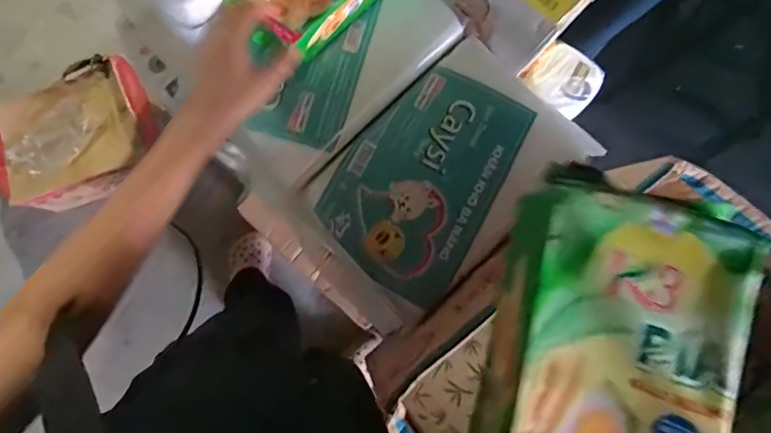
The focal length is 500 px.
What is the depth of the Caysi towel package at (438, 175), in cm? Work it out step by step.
Edges: (351, 258), (535, 95)
True size: about 29.5 cm
Size in the image = sqrt((535 - 351)^2 + (258 - 95)^2) = 246 px
Depth = focal length * true size / size in the image = 500 * 29.5 / 246 = 60.0 cm
